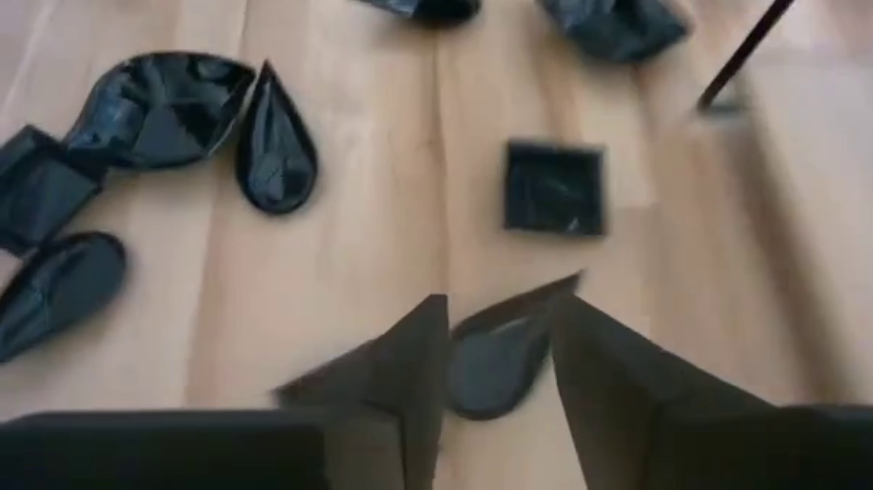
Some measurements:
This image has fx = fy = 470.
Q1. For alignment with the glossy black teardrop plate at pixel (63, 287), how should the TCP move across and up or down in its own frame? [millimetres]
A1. Shift 215 mm left and 55 mm down.

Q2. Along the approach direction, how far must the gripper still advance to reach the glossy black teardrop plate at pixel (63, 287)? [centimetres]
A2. 11.9 cm or so.

